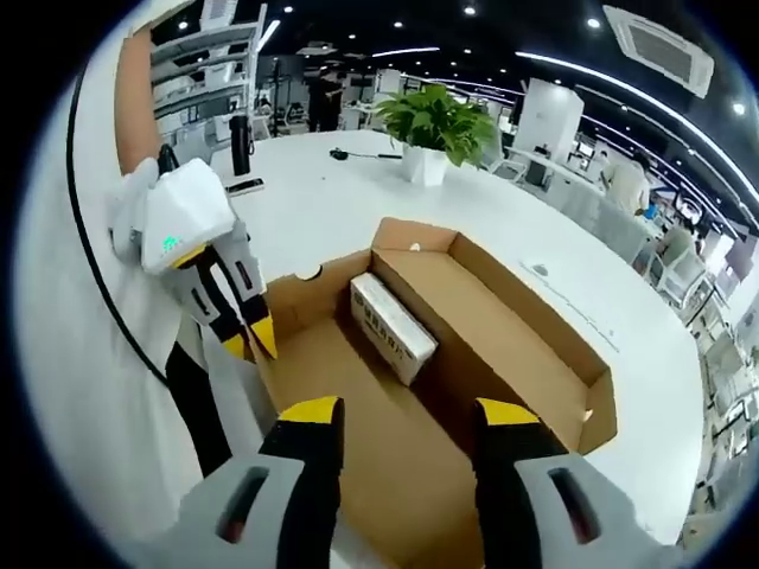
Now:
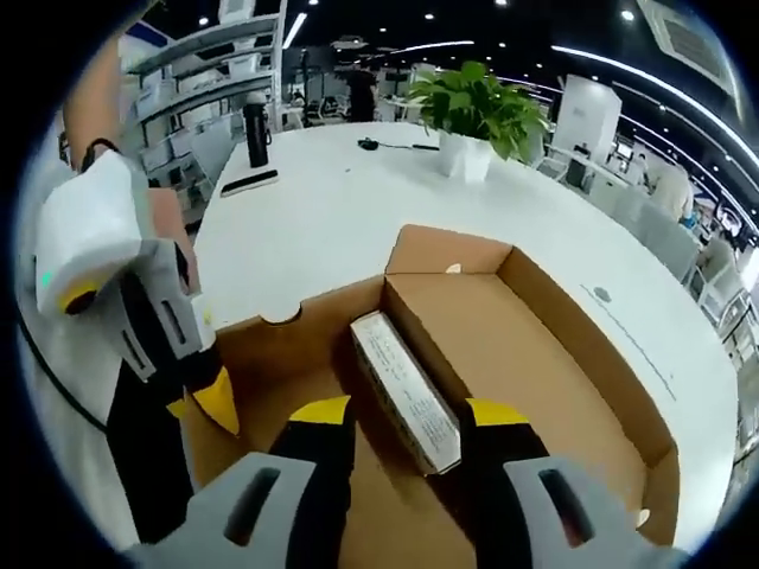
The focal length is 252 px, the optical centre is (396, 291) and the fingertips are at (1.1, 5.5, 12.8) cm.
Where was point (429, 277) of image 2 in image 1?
[401, 252]
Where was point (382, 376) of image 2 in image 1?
[377, 309]
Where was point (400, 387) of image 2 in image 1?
[389, 315]
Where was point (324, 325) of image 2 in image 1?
[334, 281]
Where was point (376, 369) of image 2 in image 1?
[372, 305]
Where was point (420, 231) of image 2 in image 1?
[395, 222]
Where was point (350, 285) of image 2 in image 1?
[350, 254]
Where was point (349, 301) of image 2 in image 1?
[350, 265]
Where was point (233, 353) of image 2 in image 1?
[271, 299]
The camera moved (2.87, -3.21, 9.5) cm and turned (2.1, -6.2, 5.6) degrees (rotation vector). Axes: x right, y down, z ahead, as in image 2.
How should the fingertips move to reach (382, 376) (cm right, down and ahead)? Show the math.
Same point in image 1: (377, 309)
Lens distortion: too large to triangulate
Depth by eye ≈ 15.0 cm
Right of the camera ≈ -0.8 cm
Down from the camera ≈ 5.3 cm
From the fingertips = (right, down, depth) - fingertips = (-0.8, 5.3, 15.0) - (1.1, 5.5, 12.8) = (-1.9, -0.2, 2.2) cm
Between the fingers? no
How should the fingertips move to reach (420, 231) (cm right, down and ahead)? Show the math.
Same point in image 1: (395, 222)
Lens distortion: small
With the camera's turn undone = (395, 222) rotated by (-2.1, 6.2, -5.6) degrees = (416, 231)
Disparity in x = 416 - 420 = -4 px, too small to triangulate
Depth by eye ≈ 17.5 cm
Right of the camera = (x - centre x) * depth / focal length = (420 - 396) * 17.5 / 252 = 1.7 cm
Down from the camera = (y - centre y) * depth / focal length = (231 - 291) * 17.5 / 252 = -4.2 cm
From the fingertips = (right, down, depth) - fingertips = (1.7, -4.2, 17.5) - (1.1, 5.5, 12.8) = (0.6, -9.7, 4.7) cm
Between the fingers? no
